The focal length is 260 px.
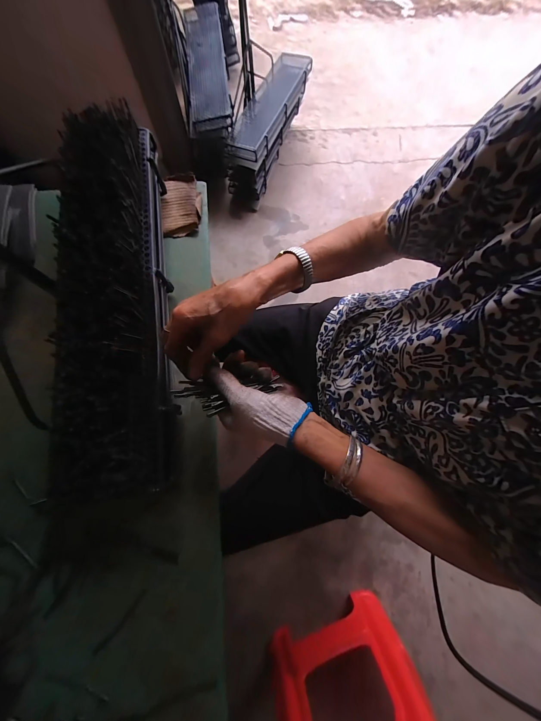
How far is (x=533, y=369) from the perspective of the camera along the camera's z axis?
16.0 cm

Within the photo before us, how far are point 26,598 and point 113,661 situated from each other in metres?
0.146

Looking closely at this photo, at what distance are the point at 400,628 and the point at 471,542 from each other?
3.079ft

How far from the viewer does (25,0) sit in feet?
2.669

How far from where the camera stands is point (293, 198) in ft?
4.202

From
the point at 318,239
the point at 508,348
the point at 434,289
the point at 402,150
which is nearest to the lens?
the point at 508,348

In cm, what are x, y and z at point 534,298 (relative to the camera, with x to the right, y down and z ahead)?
(15.3, -3.6, 14.8)

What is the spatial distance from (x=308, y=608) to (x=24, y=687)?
0.785 m

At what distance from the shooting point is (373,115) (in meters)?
1.443

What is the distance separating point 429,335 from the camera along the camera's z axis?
22.6cm

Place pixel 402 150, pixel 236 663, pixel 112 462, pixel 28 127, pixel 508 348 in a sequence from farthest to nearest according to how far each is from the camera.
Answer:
1. pixel 402 150
2. pixel 28 127
3. pixel 236 663
4. pixel 112 462
5. pixel 508 348

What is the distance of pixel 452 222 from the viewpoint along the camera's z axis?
0.746ft

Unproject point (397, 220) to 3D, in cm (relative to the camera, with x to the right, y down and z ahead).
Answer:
(13.2, -14.6, 26.7)

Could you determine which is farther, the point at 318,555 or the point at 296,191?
the point at 296,191

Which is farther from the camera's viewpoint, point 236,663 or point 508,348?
point 236,663

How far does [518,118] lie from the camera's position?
0.152 m

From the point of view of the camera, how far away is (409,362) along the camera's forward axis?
10.17 inches

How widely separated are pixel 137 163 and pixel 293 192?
1073 millimetres

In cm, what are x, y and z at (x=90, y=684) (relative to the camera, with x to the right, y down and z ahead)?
(-23.2, 41.6, 32.9)

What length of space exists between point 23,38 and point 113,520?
1580mm

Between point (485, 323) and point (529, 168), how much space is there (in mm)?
94

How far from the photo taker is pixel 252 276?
284 mm
